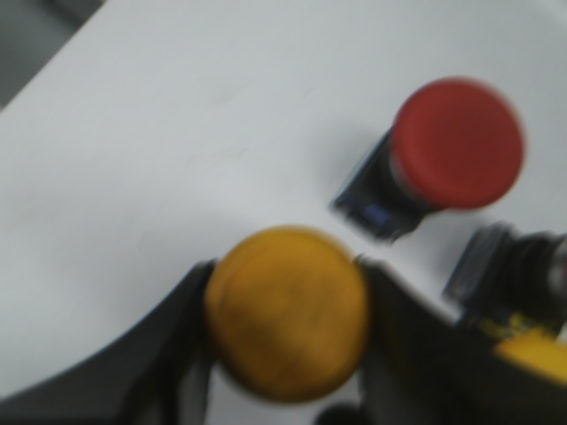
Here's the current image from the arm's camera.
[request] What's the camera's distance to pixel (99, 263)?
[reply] It's 6.9 in away.
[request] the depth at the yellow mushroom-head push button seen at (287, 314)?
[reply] The yellow mushroom-head push button seen at (287, 314) sits about 3.9 in away.
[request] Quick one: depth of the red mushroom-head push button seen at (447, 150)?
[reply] 4.7 in from the camera.
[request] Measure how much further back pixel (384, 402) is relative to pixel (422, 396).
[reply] 0.8 in farther.
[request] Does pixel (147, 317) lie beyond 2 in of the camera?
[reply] yes
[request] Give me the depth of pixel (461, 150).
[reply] Roughly 4.8 in.
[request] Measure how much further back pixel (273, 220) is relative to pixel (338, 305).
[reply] It's 3.4 in deeper.
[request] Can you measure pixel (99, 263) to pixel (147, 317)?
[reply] Around 3.8 in, point to point.
